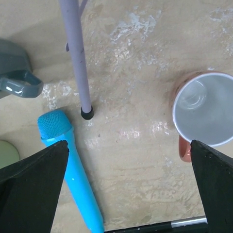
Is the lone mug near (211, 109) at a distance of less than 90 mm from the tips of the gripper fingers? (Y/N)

N

